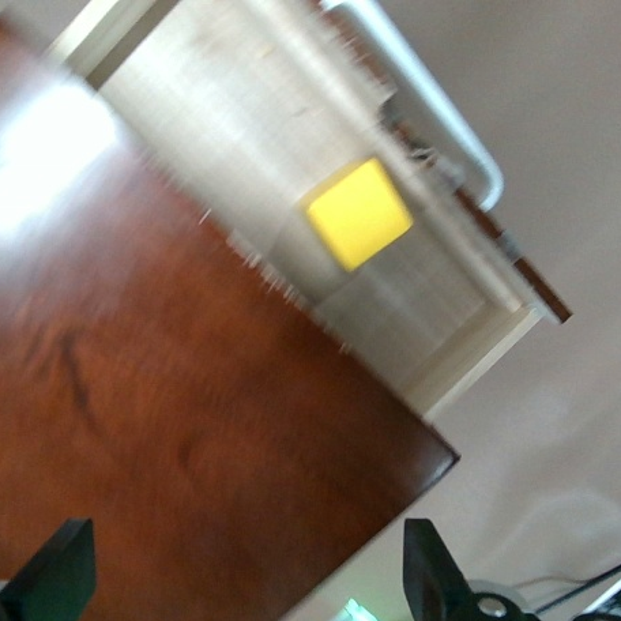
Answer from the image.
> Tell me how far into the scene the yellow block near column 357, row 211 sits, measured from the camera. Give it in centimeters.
The depth is 34.1 cm.
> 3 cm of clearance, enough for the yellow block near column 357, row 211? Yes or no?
no
